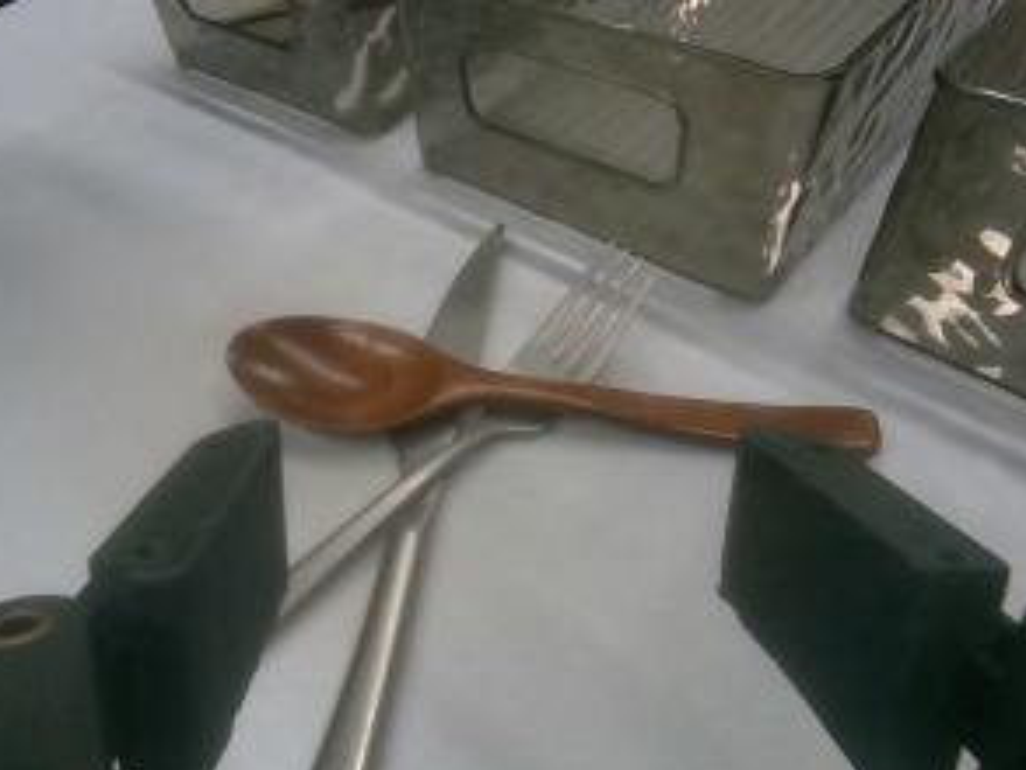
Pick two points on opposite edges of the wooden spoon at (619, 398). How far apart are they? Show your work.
Real size ≈ 18.2 cm
Edge pixels: (227, 366), (876, 420)
Apparent size = √((876 − 227)² + (420 − 366)²) = 651 px
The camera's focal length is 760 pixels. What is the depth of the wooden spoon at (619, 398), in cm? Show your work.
Distance = focal length × real size / apparent size = 760 × 18.2 / 651 = 21.2 cm
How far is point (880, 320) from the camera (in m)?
0.225
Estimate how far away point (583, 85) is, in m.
0.245
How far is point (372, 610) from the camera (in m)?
0.189
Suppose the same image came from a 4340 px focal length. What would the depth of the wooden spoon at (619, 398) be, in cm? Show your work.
Distance = focal length × real size / apparent size = 4340 × 18.2 / 651 = 121.3 cm
